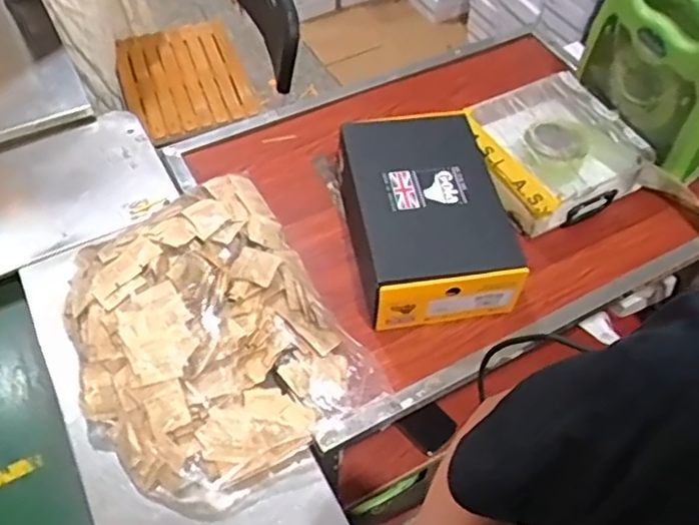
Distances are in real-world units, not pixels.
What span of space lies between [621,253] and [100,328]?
2.609 ft

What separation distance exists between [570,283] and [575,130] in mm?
266

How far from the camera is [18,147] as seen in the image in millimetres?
1195

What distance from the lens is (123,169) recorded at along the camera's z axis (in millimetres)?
1136

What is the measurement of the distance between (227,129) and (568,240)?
60.2 cm

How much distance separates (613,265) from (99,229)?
0.846 metres

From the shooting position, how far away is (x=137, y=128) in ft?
3.876

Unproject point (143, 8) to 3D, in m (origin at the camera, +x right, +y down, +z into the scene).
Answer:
(-0.501, -0.618, 1.571)

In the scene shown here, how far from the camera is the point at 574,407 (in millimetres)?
284

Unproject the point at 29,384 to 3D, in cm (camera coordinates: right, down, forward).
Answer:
(-46.2, 17.6, 93.2)

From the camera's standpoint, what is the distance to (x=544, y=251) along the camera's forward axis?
39.50 inches

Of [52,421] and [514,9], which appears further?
[514,9]

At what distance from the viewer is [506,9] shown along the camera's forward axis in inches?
81.06

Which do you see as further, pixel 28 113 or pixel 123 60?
pixel 123 60

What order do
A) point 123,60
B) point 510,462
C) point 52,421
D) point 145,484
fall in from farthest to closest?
point 123,60 → point 52,421 → point 145,484 → point 510,462

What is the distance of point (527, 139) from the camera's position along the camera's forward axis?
103.9cm

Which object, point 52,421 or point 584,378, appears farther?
point 52,421

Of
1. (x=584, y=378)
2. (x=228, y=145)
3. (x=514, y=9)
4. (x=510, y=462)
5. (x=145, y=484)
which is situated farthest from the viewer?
(x=514, y=9)

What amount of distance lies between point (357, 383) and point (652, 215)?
586 millimetres

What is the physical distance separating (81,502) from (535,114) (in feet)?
2.954

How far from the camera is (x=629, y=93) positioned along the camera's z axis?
3.341 feet

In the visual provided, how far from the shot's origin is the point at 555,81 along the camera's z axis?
1096mm

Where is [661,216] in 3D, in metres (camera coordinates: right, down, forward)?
(0.512, -0.075, 1.060)
